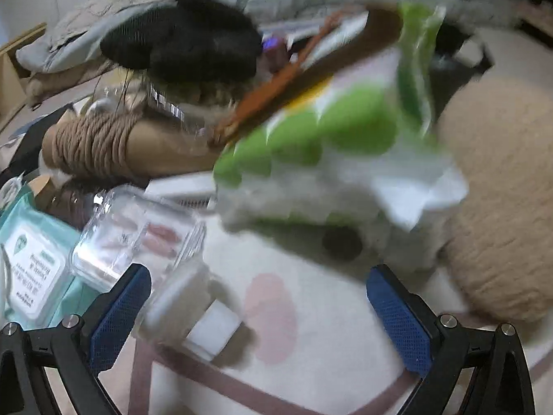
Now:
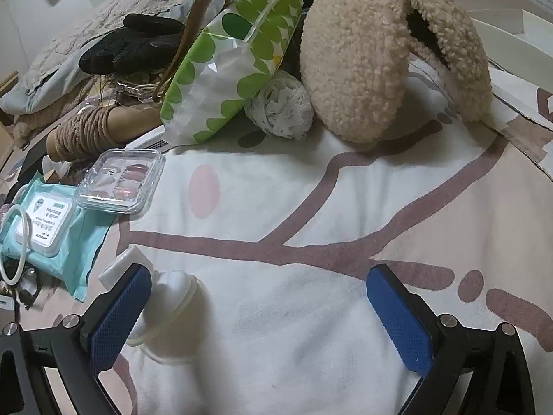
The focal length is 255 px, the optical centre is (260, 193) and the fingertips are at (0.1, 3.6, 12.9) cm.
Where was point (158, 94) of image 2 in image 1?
[217, 137]
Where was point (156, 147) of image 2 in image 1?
[195, 206]
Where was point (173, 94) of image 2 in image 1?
[254, 161]
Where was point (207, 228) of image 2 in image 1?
[272, 383]
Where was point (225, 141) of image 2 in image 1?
[302, 233]
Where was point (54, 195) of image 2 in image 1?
[43, 235]
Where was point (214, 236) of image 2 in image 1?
[282, 396]
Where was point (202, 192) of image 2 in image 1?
[268, 327]
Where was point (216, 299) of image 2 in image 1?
out of view
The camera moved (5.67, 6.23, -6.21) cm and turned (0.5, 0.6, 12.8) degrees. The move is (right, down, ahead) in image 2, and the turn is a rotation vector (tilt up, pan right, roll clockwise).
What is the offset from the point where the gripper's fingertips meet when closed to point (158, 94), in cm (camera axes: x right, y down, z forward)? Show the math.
Match in image 1: (217, 137)
Lens distortion: too large to triangulate
Depth ~ 19.8 cm
Right of the camera ~ -9.0 cm
Down from the camera ~ -8.6 cm
From the fingertips = (right, down, depth) - fingertips = (-9.0, -8.6, 19.8) - (0.1, 3.6, 12.9) = (-9.1, -12.2, 6.9) cm
Between the fingers? no
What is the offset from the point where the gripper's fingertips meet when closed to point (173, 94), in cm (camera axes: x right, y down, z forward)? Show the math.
Match in image 1: (254, 161)
Lens distortion: too large to triangulate
Depth ~ 17.1 cm
Right of the camera ~ -6.4 cm
Down from the camera ~ -7.4 cm
From the fingertips = (right, down, depth) - fingertips = (-6.4, -7.4, 17.1) - (0.1, 3.6, 12.9) = (-6.5, -11.0, 4.2) cm
Between the fingers? no
